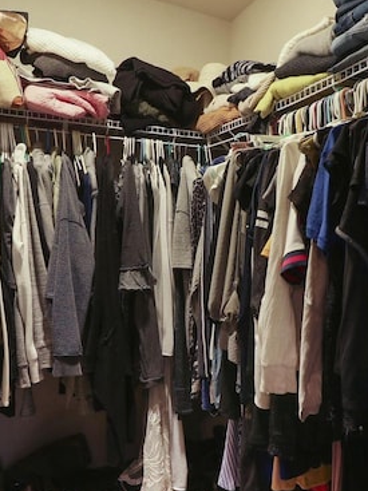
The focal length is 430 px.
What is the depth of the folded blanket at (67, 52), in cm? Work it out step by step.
Edge pixels: (26, 37), (116, 69)
True span ~ 39.4 cm
Apparent span = sqrt((116 - 26)**2 + (69 - 37)**2) = 96 px
Depth = focal length * true span / apparent span = 430 * 39.4 / 96 = 176.5 cm
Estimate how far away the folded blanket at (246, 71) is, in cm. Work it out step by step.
Edge pixels: (211, 83), (276, 66)
True span ~ 29.7 cm
Apparent span = sqrt((276 - 211)**2 + (83 - 66)**2) = 67 px
Depth = focal length * true span / apparent span = 430 * 29.7 / 67 = 190.6 cm
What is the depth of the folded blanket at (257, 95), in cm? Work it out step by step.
Edge pixels: (274, 74), (239, 112)
True span ~ 19.4 cm
Apparent span = sqrt((274 - 239)**2 + (112 - 74)**2) = 52 px
Depth = focal length * true span / apparent span = 430 * 19.4 / 52 = 160.4 cm
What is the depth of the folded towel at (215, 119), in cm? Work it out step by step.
Edge pixels: (195, 129), (236, 107)
True span ~ 20.9 cm
Apparent span = sqrt((236 - 195)**2 + (129 - 107)**2) = 47 px
Depth = focal length * true span / apparent span = 430 * 20.9 / 47 = 191.2 cm
